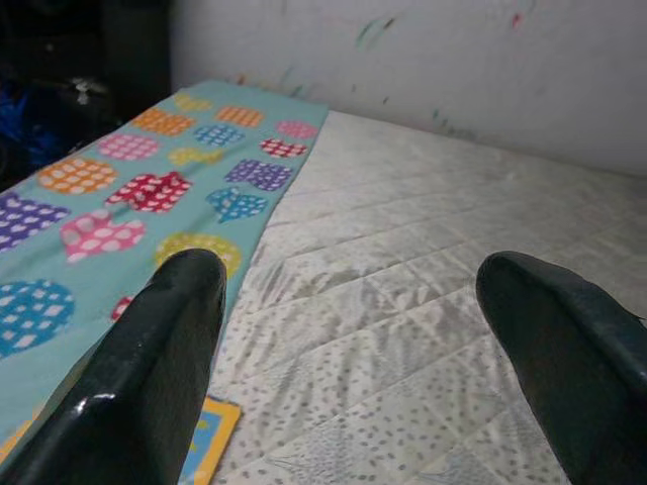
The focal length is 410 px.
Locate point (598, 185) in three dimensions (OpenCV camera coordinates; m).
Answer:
(0.856, -0.180, 1.283)

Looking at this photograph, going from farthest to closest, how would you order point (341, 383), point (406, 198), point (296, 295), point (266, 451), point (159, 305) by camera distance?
point (406, 198)
point (296, 295)
point (341, 383)
point (266, 451)
point (159, 305)

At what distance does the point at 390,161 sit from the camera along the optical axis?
1136mm

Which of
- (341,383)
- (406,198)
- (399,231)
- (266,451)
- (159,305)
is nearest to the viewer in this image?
(159,305)

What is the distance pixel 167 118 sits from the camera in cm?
107.2

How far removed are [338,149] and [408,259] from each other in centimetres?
50.0

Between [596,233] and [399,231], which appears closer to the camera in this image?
[399,231]

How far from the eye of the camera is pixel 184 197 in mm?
786

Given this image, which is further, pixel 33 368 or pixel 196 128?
pixel 196 128

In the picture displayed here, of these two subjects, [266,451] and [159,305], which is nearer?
[159,305]

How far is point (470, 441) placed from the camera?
0.469 m

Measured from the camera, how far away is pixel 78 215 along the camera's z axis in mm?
686

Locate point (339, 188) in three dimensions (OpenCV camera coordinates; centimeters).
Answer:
(3.0, -12.5, 94.6)

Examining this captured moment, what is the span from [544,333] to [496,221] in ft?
3.076

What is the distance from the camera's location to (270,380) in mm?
498

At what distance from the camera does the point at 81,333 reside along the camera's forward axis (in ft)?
1.620

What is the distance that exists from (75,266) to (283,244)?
1.046 feet

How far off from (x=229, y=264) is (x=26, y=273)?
0.896ft

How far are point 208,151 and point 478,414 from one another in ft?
2.575

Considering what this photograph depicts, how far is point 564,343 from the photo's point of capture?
7.1 cm

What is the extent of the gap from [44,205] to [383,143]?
34.74 inches

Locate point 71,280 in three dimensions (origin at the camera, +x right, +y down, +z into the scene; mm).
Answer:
(-351, 52, 565)

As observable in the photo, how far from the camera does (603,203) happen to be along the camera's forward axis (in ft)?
3.807
